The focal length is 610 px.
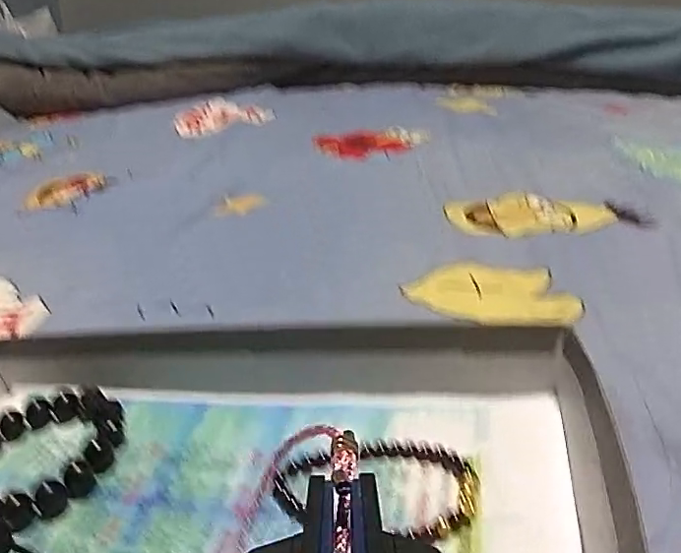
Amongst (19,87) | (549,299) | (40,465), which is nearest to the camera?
(40,465)

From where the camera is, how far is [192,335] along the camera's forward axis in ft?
0.857

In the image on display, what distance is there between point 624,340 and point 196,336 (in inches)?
8.12

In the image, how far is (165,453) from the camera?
0.238 m

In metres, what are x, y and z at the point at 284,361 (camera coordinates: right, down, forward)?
(-0.024, 0.036, 0.257)

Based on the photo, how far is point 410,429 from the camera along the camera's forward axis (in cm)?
23.4

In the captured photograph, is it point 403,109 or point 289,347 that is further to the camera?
point 403,109

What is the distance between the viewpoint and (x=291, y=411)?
0.253m

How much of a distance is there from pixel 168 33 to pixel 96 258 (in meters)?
0.814

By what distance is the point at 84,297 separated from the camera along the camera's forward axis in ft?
1.275

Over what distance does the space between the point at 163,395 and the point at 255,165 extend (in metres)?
0.404

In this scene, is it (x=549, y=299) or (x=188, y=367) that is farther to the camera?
(x=549, y=299)

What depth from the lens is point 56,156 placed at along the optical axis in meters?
0.788

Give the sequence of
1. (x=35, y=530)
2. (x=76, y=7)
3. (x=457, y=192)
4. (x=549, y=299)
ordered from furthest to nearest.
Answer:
(x=76, y=7) > (x=457, y=192) > (x=549, y=299) > (x=35, y=530)

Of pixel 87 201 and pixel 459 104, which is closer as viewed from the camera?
pixel 87 201

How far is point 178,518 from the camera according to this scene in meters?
0.204

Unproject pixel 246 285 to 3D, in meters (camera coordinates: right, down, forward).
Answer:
(-0.059, 0.005, 0.376)

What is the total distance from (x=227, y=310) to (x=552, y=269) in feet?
0.649

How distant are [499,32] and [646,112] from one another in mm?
323

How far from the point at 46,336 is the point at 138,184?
372mm

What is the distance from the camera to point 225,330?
258mm

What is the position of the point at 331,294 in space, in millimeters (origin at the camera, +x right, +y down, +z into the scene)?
(-5, 10, 352)

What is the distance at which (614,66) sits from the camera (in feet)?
3.040
